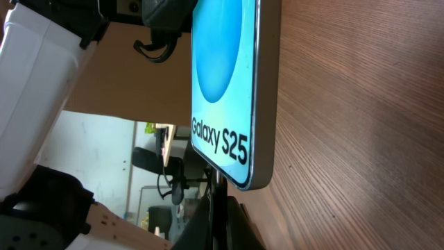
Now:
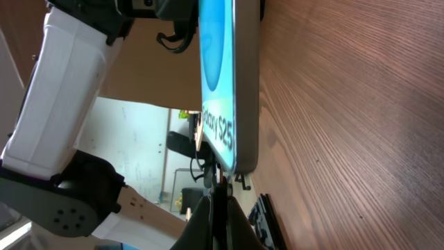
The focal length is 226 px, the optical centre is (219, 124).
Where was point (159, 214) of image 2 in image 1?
[134, 231]
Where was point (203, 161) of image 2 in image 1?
[171, 177]
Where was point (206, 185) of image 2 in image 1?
[174, 201]
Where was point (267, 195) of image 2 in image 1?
[242, 205]
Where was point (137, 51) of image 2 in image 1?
[103, 62]
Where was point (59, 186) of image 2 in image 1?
[15, 208]
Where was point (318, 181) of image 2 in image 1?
[292, 186]
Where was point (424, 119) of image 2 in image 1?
[382, 122]
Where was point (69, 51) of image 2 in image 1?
[38, 54]
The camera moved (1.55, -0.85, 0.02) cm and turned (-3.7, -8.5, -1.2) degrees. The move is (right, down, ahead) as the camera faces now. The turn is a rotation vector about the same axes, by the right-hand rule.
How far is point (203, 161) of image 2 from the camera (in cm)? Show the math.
Same point in image 1: (171, 177)
Lens distortion: small
Without the rotation = (171, 177) rotated by (3.7, 8.5, 1.2) degrees = (205, 160)
Parallax in x = 205 - 203 = 2 px, too small to triangulate
Depth by eye: about 253.8 cm
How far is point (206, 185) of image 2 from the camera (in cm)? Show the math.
Same point in image 1: (174, 201)
Lens distortion: small
Without the rotation = (174, 201) rotated by (3.7, 8.5, 1.2) degrees = (207, 183)
Parallax in y = 183 - 185 = -2 px, too small to triangulate
Depth by eye: about 254.0 cm
